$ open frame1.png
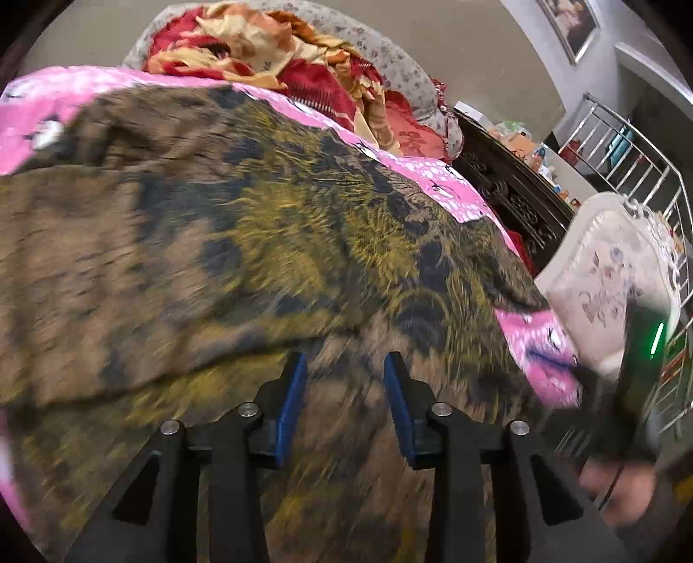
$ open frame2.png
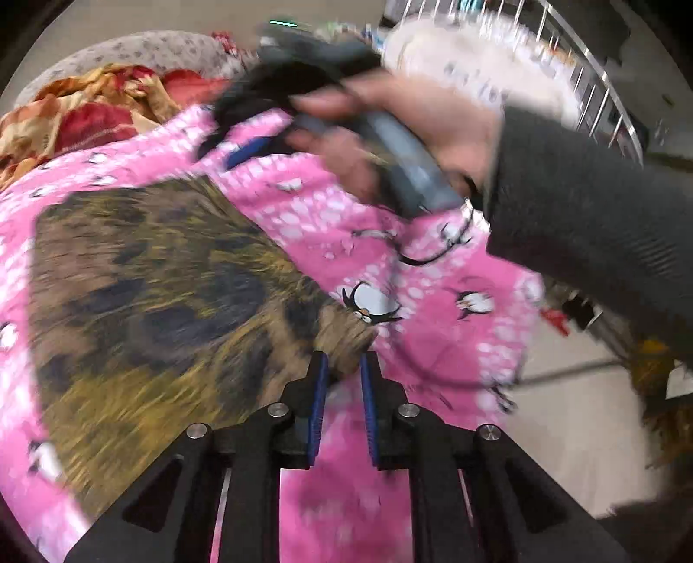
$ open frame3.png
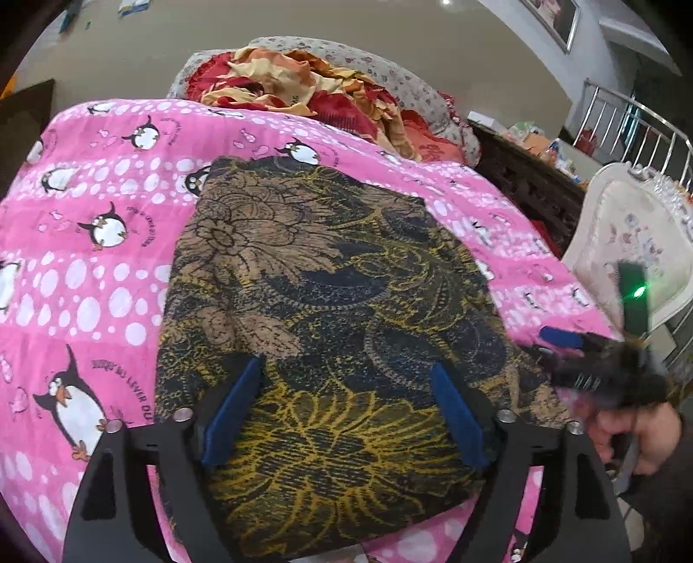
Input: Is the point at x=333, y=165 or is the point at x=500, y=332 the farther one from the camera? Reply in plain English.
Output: My answer is the point at x=333, y=165.
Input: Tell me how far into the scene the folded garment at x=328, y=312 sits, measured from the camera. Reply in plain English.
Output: It's roughly 13.2 centimetres from the lens.
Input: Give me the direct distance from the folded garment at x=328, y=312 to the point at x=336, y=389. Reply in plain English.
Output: Around 4.0 centimetres.
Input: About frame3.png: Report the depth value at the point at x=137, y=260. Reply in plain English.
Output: Close to 13.9 centimetres.
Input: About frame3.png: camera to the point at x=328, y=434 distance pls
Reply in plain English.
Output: Roughly 8.8 centimetres.
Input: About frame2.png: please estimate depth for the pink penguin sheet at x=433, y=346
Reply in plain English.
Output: About 20.8 centimetres from the camera.
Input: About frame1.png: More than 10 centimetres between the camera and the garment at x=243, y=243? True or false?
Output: True.
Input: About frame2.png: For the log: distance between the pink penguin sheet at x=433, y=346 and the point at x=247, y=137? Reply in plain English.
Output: I'd say 39.2 centimetres.
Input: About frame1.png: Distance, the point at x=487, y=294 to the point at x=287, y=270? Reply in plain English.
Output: I'd say 26.6 centimetres.
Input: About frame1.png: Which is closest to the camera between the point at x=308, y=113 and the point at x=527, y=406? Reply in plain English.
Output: The point at x=527, y=406 is closer to the camera.
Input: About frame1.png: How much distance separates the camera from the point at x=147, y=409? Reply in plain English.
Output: 8.1 centimetres from the camera.
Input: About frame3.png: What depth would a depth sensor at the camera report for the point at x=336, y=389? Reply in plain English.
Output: The point at x=336, y=389 sits about 10.5 centimetres away.
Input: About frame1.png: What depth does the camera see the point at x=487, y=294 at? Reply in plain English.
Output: Approximately 31.4 centimetres.
